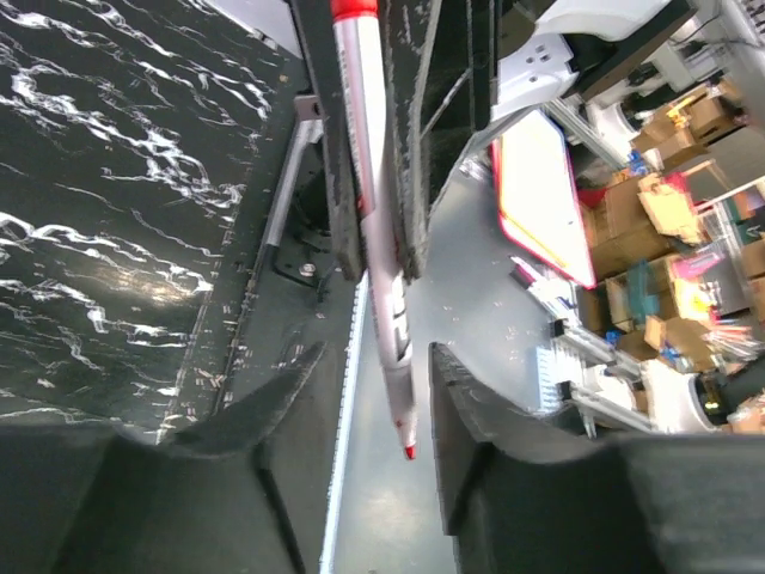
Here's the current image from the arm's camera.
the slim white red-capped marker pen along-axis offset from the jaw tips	1.5 inches.
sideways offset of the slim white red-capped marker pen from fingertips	Left 0.2 inches.
